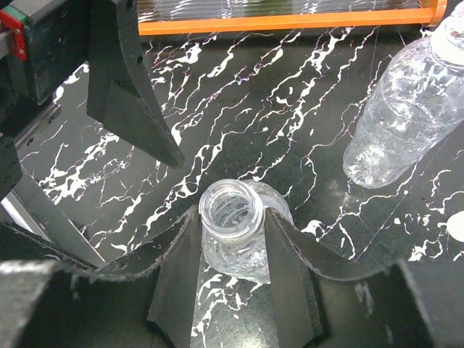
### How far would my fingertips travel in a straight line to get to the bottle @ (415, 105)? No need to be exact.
approx 14 centimetres

